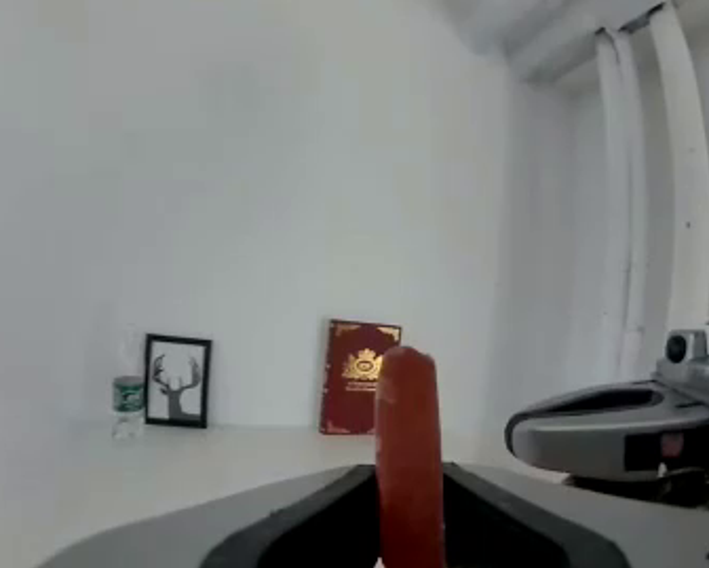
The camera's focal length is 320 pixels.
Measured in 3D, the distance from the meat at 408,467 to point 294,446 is 0.65 m.
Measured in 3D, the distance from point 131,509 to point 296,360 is 0.46 m.
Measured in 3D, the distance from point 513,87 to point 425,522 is 1.26 m.
